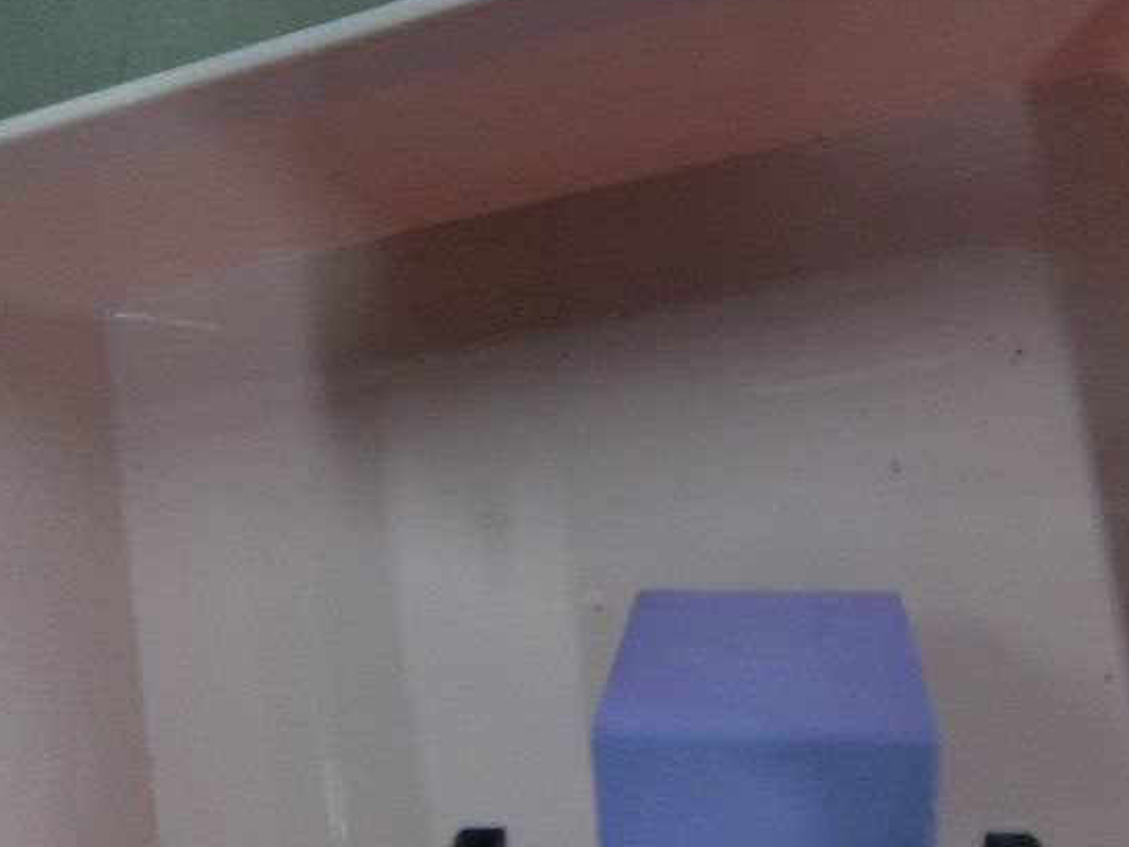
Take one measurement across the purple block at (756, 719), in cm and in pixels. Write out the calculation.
True size ≈ 5.8 cm
Opposite edges: (595, 719), (933, 719)
Size in the image = 933 − 595 = 338 px
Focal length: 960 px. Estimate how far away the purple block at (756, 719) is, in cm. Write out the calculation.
Depth = focal length × true size ÷ size in the image = 960 × 5.8 ÷ 338 = 16.5 cm
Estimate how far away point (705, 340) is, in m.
0.247
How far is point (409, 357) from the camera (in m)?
0.271
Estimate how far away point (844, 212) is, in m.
0.239
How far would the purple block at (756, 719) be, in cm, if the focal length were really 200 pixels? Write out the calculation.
Depth = focal length × true size ÷ size in the image = 200 × 5.8 ÷ 338 = 3.4 cm
